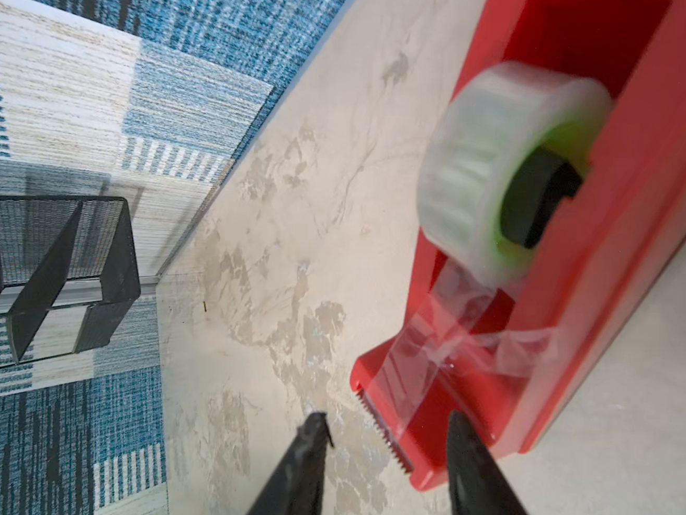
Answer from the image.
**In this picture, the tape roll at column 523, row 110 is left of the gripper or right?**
right

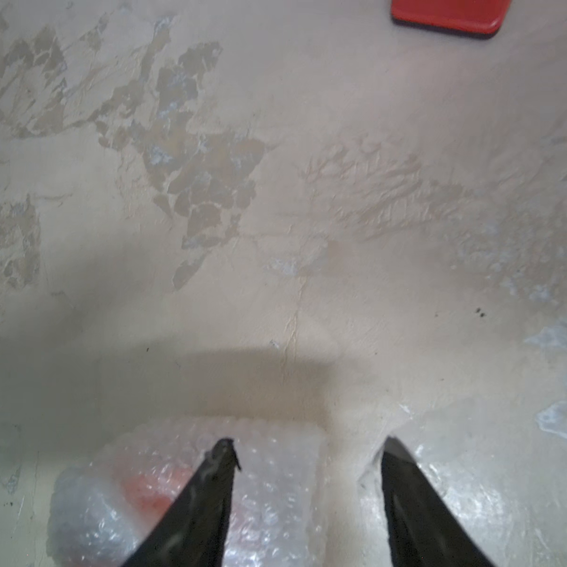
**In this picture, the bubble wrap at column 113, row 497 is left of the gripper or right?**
left

